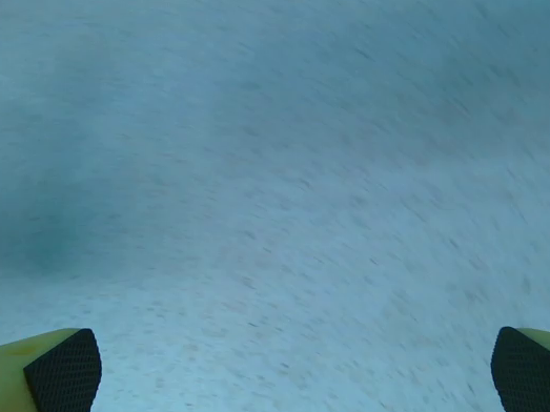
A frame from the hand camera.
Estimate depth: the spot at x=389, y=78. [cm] 30.2 cm.
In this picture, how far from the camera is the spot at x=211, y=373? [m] 0.318 m.
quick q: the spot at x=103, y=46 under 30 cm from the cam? No.
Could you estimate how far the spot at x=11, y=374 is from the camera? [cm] 7.1 cm.
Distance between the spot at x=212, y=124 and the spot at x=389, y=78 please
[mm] 154 mm.
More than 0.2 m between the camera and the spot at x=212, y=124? Yes.
